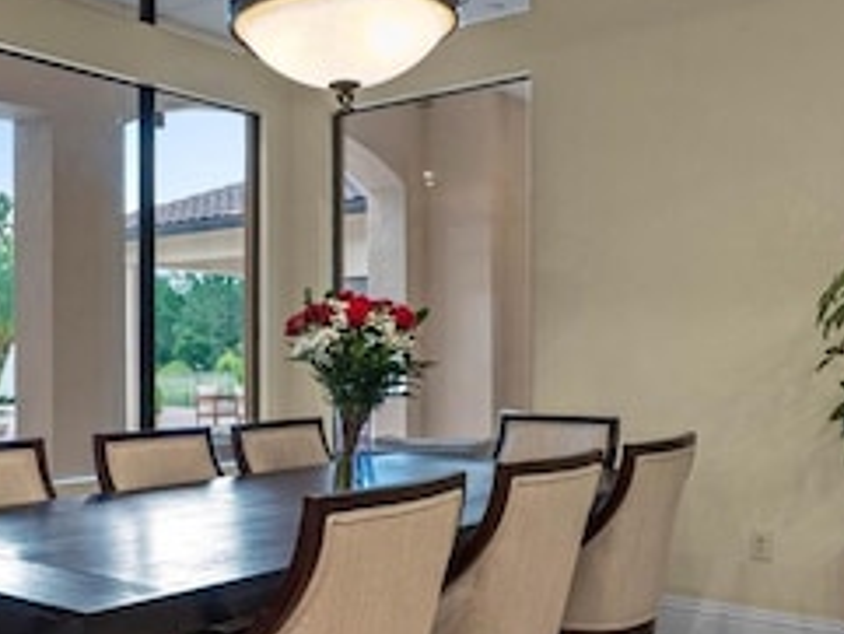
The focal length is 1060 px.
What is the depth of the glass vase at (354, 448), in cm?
330.3
